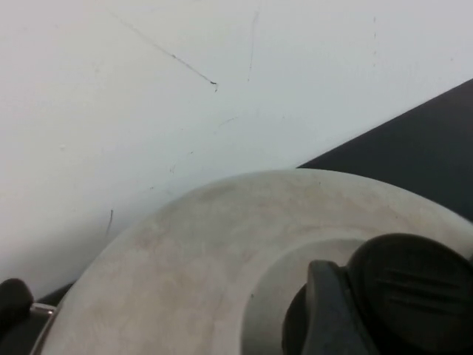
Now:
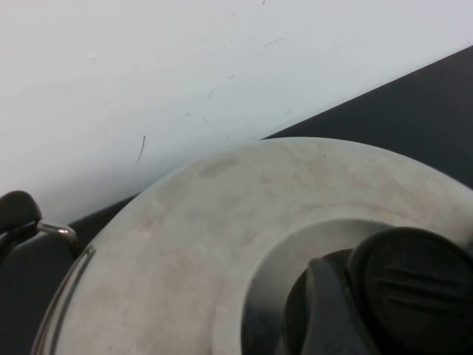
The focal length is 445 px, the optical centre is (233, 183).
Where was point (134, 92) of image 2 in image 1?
[102, 171]
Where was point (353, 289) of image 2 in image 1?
on the gripper
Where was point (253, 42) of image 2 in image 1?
[208, 122]
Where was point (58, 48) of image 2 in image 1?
[30, 140]
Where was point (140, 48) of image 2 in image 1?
[106, 134]
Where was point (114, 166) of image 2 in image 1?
[84, 238]
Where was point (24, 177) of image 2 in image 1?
out of view
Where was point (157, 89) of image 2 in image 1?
[123, 167]
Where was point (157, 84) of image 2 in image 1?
[122, 163]
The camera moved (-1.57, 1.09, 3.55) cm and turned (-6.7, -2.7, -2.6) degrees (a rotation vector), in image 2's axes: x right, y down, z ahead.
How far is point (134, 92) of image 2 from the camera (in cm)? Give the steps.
In image 1: (102, 171)
Lens distortion: small
Without the rotation = (102, 171) rotated by (6.7, 2.7, 2.6) degrees = (125, 114)
Parallax in y = 114 - 92 = 22 px
Pixels from centre = 114 - 183 = -69 px
Depth = (focal length * move down - pixels from centre * move ahead) / parallax = (445 * 1.09 - (-69) * 3.55) / 22 = (485.05 - (-244.95)) / 22 = 730 / 22 = 33.2 cm
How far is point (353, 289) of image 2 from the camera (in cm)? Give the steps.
In image 1: it moves with the camera, so can't triangulate
Depth by eye: about 10.4 cm
